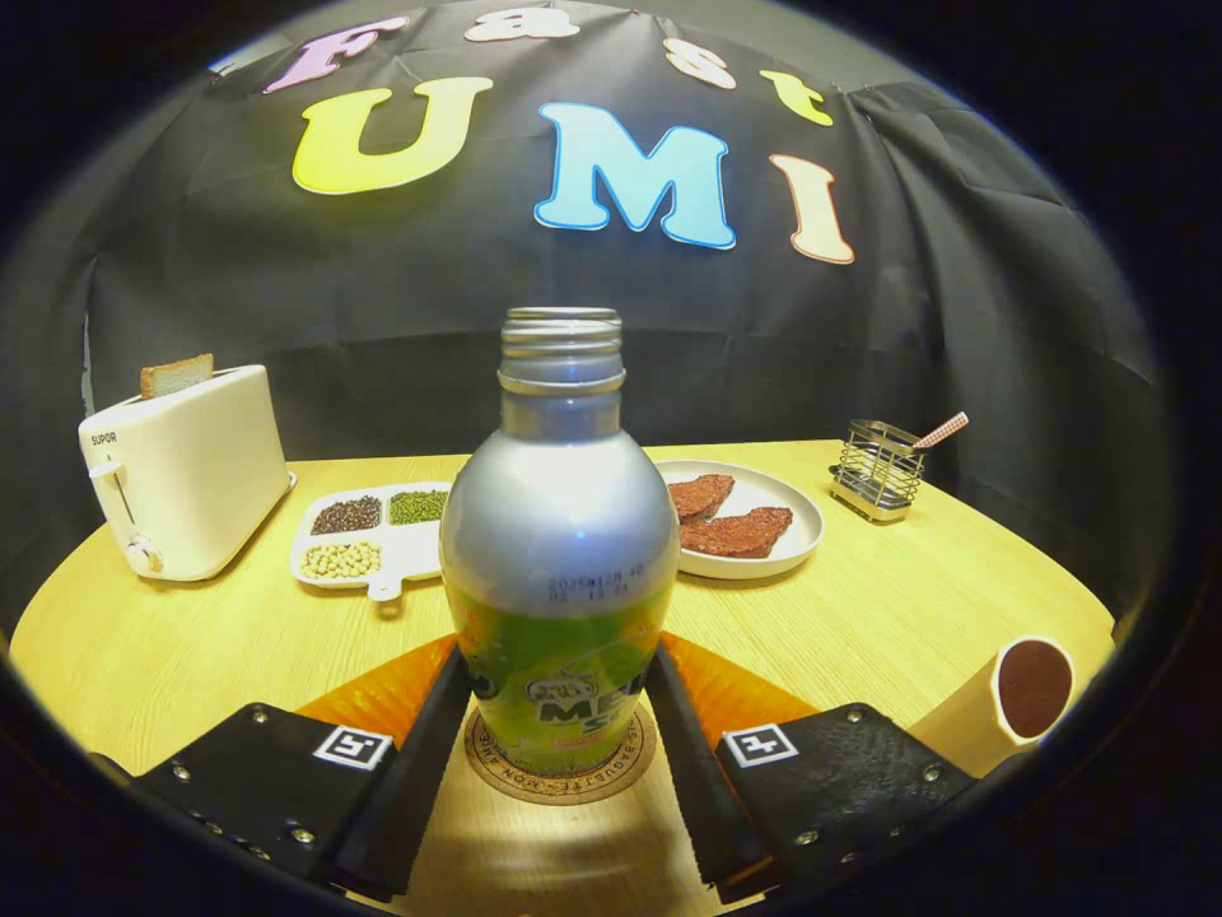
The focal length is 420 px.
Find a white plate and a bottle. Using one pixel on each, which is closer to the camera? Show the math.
White plate: at (760, 492), depth ≈ 41.5 cm
Bottle: at (556, 520), depth ≈ 8.2 cm
Depths: 8.2 < 41.5
Closer: bottle
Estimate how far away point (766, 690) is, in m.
0.09
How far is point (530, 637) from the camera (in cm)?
8.7
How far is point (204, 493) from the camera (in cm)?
23.1
